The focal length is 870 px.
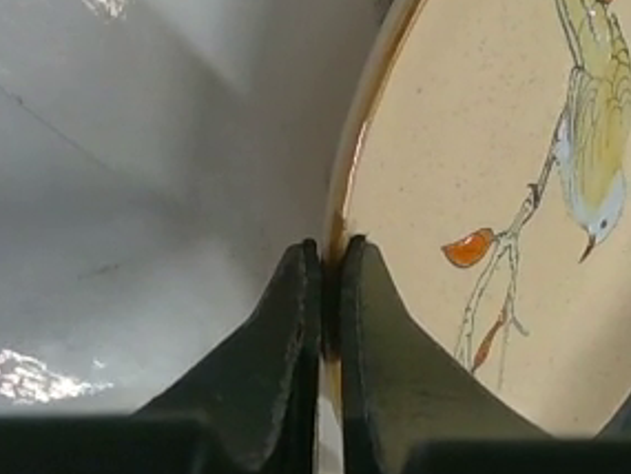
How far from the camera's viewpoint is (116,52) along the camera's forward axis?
0.418 ft

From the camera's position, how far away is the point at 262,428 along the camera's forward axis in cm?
7.2

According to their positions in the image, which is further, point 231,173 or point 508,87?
point 508,87

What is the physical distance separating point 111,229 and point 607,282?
0.176m

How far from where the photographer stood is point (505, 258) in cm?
21.8

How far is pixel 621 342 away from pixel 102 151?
20.0cm

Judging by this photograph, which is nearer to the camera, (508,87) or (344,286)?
(344,286)

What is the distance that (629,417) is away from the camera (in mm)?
360

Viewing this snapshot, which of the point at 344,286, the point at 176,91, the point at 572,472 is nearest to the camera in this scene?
the point at 572,472

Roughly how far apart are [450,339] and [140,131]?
10.3 cm

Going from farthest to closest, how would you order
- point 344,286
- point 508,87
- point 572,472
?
1. point 508,87
2. point 344,286
3. point 572,472

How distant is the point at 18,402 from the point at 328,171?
7.0 centimetres

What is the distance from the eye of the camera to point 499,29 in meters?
0.176

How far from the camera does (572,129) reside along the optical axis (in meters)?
0.217

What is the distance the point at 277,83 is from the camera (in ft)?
0.501

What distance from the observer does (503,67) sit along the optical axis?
0.183 m

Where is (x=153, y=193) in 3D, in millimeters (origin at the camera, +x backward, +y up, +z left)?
(-144, 7, 26)

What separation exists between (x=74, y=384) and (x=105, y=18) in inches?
2.46

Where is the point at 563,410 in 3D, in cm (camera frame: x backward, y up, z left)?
(-26.9, -5.3, -7.6)

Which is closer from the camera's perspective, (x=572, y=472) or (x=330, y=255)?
(x=572, y=472)

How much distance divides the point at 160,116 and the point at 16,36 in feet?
0.093

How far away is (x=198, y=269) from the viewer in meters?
0.158

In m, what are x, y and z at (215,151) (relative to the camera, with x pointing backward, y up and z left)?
(-0.149, 0.015, 0.017)
